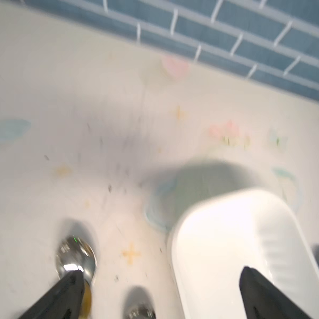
Prompt: In the left-right direction, how far is the silver spoon at x=75, y=258 from the fingers?
A) 9 cm to the right
B) 9 cm to the left
Response: B

Prompt: How far does the camera sit from the silver spoon at x=75, y=258?
A) 5 cm
B) 10 cm
C) 19 cm
D) 37 cm
Response: C

